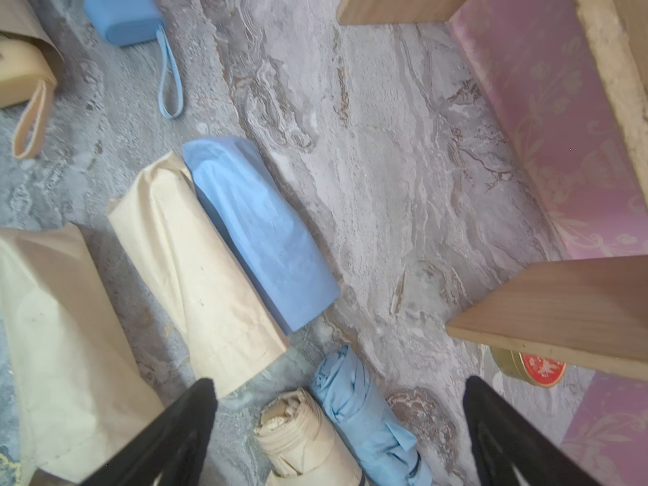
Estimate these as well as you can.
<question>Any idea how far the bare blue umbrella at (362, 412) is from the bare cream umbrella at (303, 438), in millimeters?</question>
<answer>~57 millimeters</answer>
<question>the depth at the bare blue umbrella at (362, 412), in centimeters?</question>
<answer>23.8 centimeters.</answer>
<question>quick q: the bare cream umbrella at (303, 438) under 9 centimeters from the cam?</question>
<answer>No.</answer>
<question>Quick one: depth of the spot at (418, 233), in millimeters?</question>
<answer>338 millimeters from the camera.</answer>
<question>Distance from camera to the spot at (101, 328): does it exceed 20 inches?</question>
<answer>No.</answer>
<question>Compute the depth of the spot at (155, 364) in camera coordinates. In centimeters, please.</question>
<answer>Maybe 22.9 centimeters.</answer>
